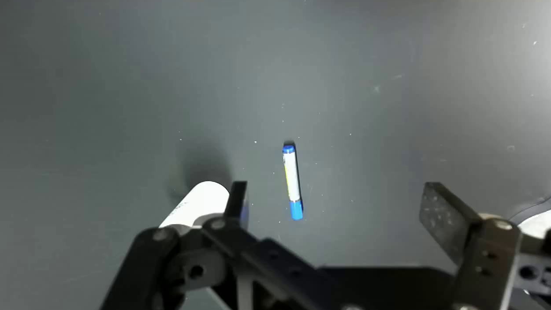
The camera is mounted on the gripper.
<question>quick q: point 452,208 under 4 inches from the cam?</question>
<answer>No</answer>
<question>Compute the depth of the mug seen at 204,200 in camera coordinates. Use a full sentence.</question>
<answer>The image puts the mug seen at 204,200 at a depth of 19.0 inches.</answer>
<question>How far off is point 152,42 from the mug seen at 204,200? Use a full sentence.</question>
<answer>The mug seen at 204,200 and point 152,42 sit about 9.4 inches from each other.</answer>
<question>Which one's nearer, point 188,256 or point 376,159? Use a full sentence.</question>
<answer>Looking at point 188,256 and point 376,159, the camera sits closer to point 188,256.</answer>
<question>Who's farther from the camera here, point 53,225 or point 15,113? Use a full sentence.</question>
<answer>Comparing point 53,225 with point 15,113, the object at greater depth is point 53,225.</answer>
